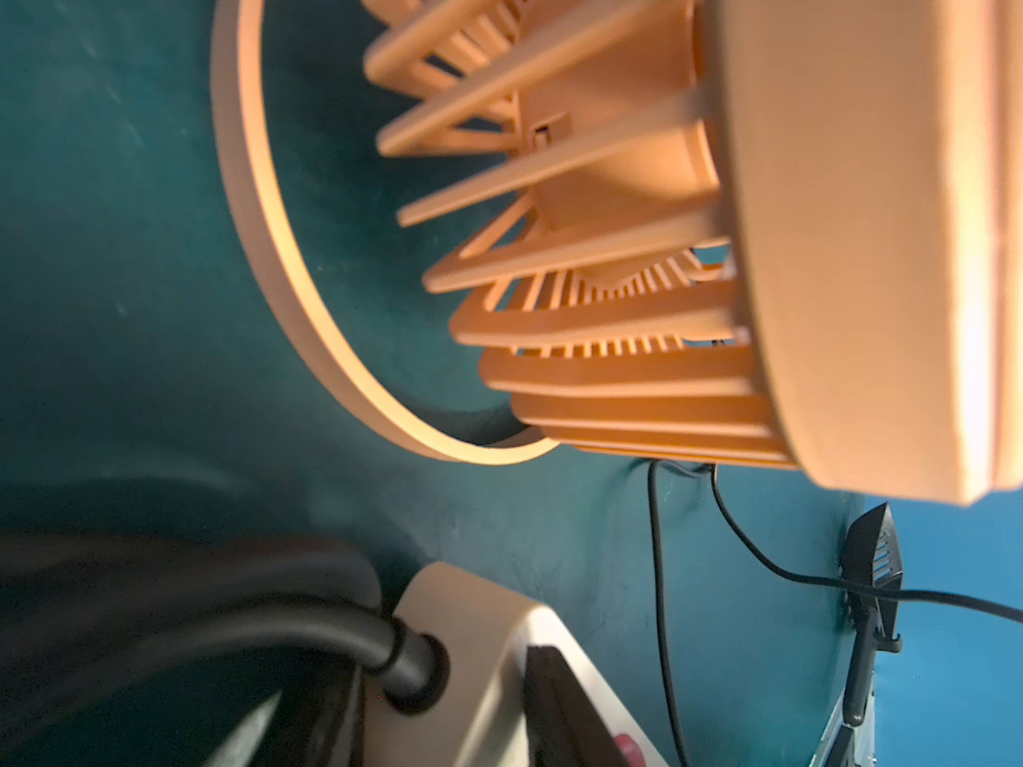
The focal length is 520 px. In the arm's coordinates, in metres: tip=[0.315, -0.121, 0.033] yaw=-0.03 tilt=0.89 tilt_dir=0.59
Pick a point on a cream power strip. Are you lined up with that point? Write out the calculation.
Cream power strip: pixel (483, 630)
Going straight down, the gripper lands at: (446, 648)
Gap right in the image ~ 0.001 m
Gap up in the image ~ 0.006 m
Image right, in the arm's axes = (cos(yaw), sin(yaw)) = (cos(-0.03), sin(-0.03)) = (1.000, -0.030)
Image up, in the arm's axes = (-sin(yaw), cos(yaw)) = (0.030, 1.000)
Move = gap right * image right + gap up * image up = 0.001 * (1.000, -0.030) + 0.006 * (0.030, 1.000) = (0.001, 0.006) m
Goal = tip + move = (0.315, -0.121) + (0.001, 0.006) = (0.316, -0.115) m
Distance to move = sqrt(0.001**2 + 0.006**2) = 0.006 m
Lined up (within 0.02 m)? 0.006 < 0.02, so yes
